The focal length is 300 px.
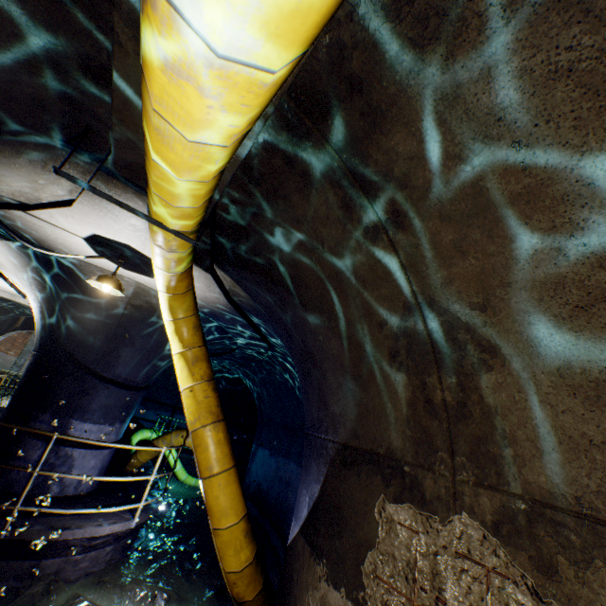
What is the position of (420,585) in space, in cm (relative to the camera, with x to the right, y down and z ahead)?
(69, 165, 177)

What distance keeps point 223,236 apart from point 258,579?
3.83 m

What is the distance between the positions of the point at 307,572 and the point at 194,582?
4.66 metres

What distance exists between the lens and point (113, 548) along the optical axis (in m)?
5.41

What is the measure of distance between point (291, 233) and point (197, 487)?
12.7m

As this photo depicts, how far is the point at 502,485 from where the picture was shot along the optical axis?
5.16 feet

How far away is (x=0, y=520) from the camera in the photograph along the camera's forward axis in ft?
14.0

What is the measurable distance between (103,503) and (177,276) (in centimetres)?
538

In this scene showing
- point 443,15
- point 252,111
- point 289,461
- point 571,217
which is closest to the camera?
point 252,111

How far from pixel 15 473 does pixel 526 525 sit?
7.42 m

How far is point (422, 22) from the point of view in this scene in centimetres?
118

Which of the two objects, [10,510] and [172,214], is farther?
[10,510]

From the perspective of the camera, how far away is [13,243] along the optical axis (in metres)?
5.23

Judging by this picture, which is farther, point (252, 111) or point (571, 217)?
point (571, 217)

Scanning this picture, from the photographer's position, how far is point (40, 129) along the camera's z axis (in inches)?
89.4

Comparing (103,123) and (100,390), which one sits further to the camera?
(100,390)

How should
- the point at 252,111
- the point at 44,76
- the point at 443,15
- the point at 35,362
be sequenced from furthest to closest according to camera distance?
the point at 35,362, the point at 44,76, the point at 443,15, the point at 252,111

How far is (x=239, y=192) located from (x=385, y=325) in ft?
5.14

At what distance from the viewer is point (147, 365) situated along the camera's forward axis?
669cm

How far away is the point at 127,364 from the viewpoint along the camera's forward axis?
6.32 m

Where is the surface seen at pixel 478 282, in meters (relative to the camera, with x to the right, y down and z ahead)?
(0.93, -0.11, 1.60)

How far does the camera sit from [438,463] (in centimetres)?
188

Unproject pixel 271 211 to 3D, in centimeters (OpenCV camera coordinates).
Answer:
(-26, -74, 246)
